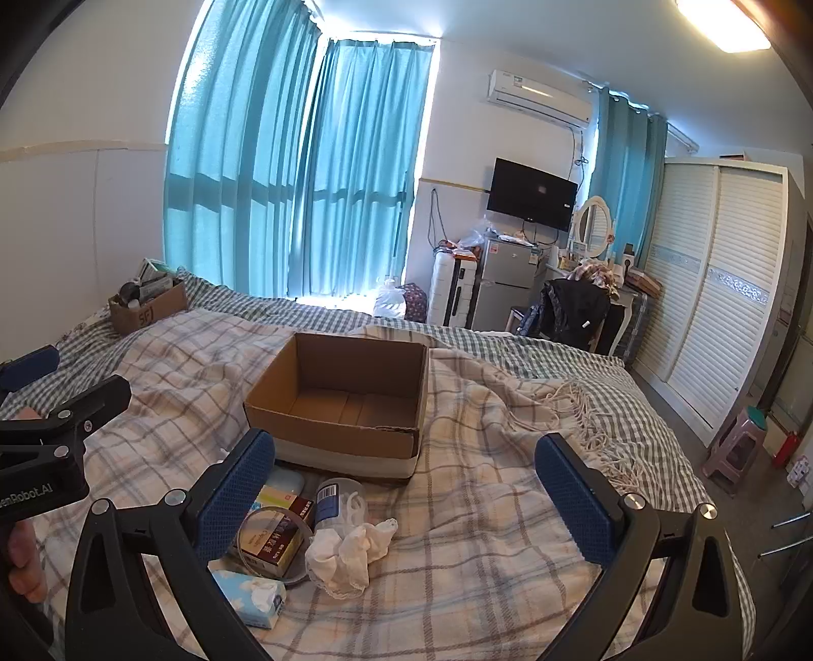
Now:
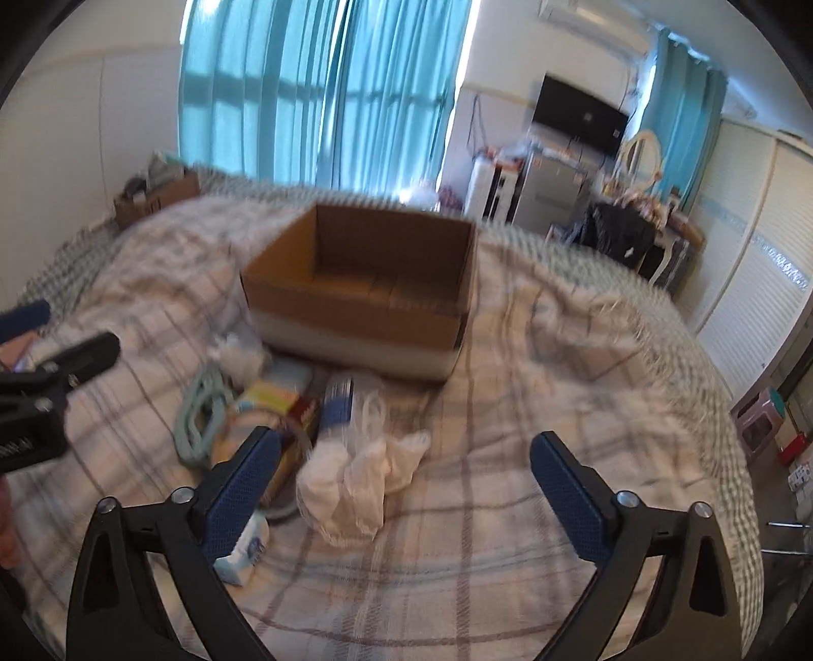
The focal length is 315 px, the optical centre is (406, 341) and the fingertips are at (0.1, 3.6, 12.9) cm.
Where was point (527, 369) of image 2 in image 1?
[477, 461]
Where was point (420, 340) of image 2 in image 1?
[385, 451]
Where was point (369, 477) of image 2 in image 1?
[356, 551]
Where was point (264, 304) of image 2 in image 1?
[263, 426]
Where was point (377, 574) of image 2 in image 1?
[367, 615]
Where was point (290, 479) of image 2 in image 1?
[297, 556]
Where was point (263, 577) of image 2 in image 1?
[285, 624]
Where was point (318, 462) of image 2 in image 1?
[319, 544]
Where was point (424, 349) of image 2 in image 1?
[389, 458]
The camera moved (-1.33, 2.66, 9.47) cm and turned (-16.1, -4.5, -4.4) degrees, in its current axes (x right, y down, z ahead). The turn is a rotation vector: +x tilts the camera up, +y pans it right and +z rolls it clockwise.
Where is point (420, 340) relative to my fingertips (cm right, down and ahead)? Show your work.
In image 1: (385, 451)
Lens distortion: too large to triangulate
Estimated depth ≈ 27.4 cm
Right of the camera = (x - centre x) × depth / focal length = (420 - 406) × 27.4 / 315 = 1.2 cm
Down from the camera = (y - centre y) × depth / focal length = (340 - 341) × 27.4 / 315 = -0.1 cm
From the fingertips = (right, down, depth) - fingertips = (1.2, -0.1, 27.4) - (0.1, 3.6, 12.9) = (1.1, -3.7, 14.5) cm
Between the fingers? no
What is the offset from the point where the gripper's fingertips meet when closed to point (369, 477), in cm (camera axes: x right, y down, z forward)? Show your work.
In image 1: (356, 551)
Lens distortion: too large to triangulate
Estimated depth ≈ 17.6 cm
Right of the camera ≈ -2.2 cm
Down from the camera ≈ 8.2 cm
From the fingertips = (right, down, depth) - fingertips = (-2.2, 8.2, 17.6) - (0.1, 3.6, 12.9) = (-2.3, 4.6, 4.7) cm
Between the fingers? no
